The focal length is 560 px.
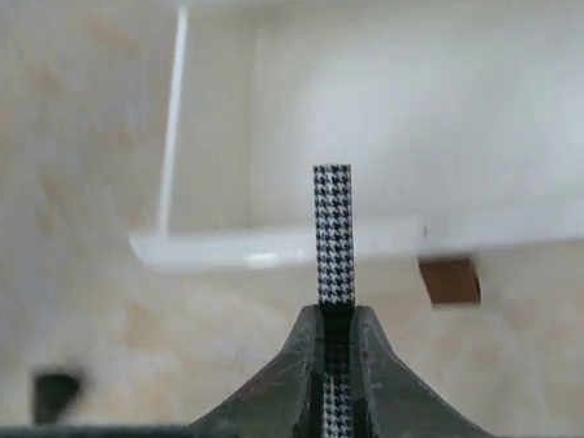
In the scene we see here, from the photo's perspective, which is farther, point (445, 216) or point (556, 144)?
point (556, 144)

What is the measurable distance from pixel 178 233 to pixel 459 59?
0.16 metres

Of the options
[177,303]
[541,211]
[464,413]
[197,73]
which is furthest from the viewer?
[177,303]

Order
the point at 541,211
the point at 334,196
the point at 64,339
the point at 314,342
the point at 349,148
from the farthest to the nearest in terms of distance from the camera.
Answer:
the point at 64,339 → the point at 349,148 → the point at 541,211 → the point at 334,196 → the point at 314,342

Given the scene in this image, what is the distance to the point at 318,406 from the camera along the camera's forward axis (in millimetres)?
82

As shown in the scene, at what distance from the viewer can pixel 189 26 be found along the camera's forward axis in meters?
0.27

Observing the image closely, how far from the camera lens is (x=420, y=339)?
0.846 ft

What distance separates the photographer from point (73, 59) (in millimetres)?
411

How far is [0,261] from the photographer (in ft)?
1.26

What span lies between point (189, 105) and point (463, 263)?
0.14 m

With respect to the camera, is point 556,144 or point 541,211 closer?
point 541,211

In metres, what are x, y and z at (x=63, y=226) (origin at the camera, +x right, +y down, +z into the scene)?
(-0.141, 0.005, 0.369)

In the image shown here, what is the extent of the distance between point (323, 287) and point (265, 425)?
0.07m

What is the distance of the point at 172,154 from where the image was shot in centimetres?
25.1

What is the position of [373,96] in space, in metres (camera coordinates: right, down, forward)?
(0.044, -0.064, 0.296)

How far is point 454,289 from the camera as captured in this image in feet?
0.72

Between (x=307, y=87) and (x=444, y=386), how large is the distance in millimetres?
174

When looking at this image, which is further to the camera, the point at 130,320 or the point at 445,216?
the point at 130,320

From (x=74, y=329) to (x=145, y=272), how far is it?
5.5cm

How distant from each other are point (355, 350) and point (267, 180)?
21.4 cm

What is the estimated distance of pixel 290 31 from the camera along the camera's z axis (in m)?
0.33

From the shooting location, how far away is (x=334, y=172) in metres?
0.14

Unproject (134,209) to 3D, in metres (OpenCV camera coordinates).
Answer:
(-0.093, -0.005, 0.350)
